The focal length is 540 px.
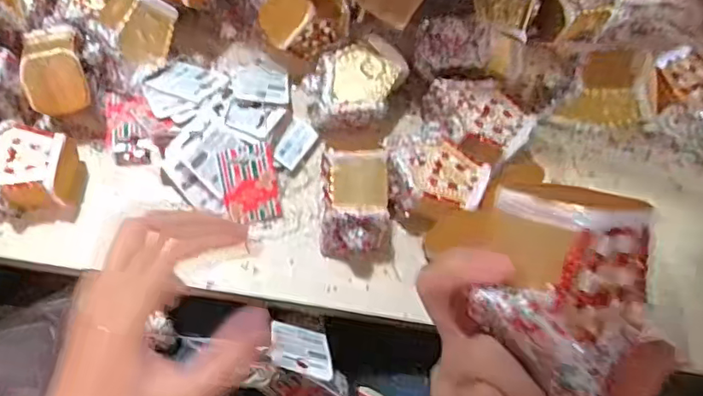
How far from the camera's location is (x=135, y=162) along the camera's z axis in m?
0.426

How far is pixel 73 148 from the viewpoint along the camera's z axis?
16.25 inches

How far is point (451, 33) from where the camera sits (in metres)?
0.452

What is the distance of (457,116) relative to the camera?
1.466 ft

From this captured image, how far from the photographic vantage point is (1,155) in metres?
0.364

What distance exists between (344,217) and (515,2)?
10.45 inches

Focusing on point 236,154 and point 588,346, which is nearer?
point 588,346

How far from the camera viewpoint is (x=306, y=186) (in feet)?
1.477

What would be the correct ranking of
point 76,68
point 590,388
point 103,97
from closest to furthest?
point 590,388, point 76,68, point 103,97

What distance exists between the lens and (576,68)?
47.6 cm

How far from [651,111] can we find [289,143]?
0.962ft

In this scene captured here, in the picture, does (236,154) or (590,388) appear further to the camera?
(236,154)

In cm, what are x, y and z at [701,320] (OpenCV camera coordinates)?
(25.7, 9.1, 47.2)

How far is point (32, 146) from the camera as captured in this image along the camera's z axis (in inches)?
14.62

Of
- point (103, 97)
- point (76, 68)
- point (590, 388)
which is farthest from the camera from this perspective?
point (103, 97)

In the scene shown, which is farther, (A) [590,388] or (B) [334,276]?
(B) [334,276]

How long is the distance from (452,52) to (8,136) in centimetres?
35.4

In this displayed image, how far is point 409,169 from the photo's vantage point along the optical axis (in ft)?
1.380

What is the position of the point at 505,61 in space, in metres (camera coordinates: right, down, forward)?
(0.121, -0.114, 0.477)

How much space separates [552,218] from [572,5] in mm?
365

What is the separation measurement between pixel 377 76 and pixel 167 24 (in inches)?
7.09

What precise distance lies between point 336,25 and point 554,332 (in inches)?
13.17

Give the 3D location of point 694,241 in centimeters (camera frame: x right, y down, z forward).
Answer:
(26.4, 3.4, 49.2)
